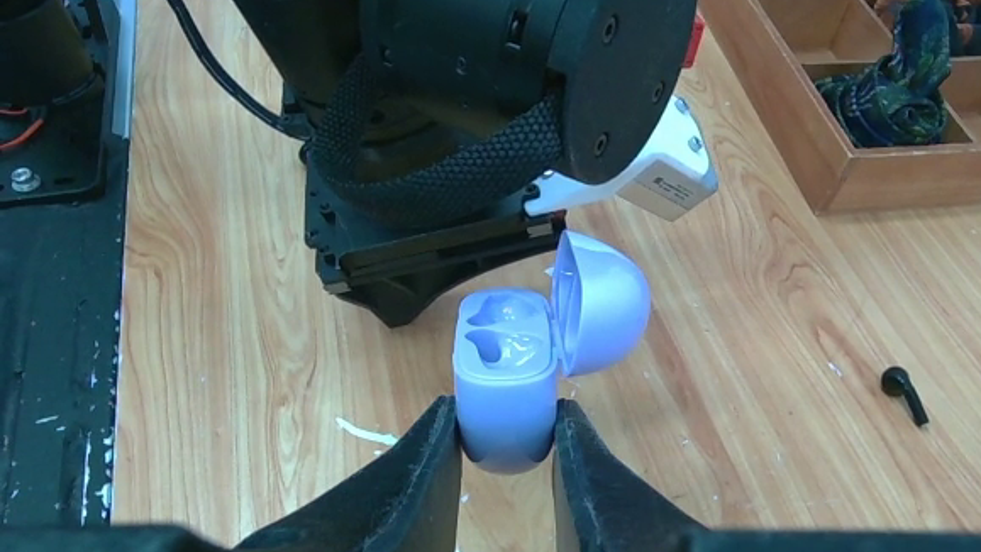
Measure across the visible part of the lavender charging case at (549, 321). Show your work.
True span ≈ 4.6 cm
Edges: (461, 431), (610, 247)
Span in pixels = √((610 − 461)² + (431 − 247)²) = 237 px
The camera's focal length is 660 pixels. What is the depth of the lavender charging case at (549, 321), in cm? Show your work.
Depth = focal length × true span / span in pixels = 660 × 4.6 / 237 = 12.8 cm
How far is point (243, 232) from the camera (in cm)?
36.8
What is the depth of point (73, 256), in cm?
34.7
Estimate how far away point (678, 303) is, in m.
0.365
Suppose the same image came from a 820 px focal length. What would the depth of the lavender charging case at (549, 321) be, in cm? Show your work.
Depth = focal length × true span / span in pixels = 820 × 4.6 / 237 = 15.9 cm
